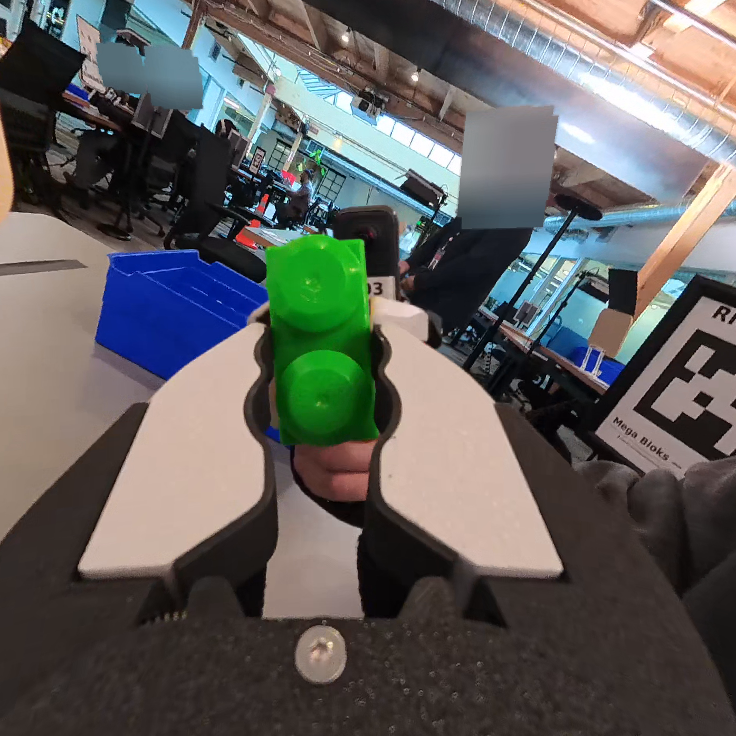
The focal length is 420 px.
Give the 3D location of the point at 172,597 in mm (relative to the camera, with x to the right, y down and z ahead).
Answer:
(-30, 34, 61)

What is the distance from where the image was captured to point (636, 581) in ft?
0.214

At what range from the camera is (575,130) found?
3907 mm

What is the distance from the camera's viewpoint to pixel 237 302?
2.028ft

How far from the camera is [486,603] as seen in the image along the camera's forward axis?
64 mm

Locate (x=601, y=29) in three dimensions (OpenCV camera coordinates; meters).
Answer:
(1.846, -2.764, 3.604)

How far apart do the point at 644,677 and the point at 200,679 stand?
5.2cm

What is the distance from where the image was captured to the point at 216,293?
0.615 metres

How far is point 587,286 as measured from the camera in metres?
2.933

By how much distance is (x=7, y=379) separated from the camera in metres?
0.328

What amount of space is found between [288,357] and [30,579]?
8.0 cm

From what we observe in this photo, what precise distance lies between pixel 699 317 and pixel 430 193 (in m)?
2.252

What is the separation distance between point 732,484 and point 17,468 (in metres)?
0.546

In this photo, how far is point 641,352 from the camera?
74.2 cm

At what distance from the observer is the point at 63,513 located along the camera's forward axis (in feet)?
0.213

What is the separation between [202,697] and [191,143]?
3.969m

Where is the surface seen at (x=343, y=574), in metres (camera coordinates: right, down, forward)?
(-0.025, 0.169, 0.353)
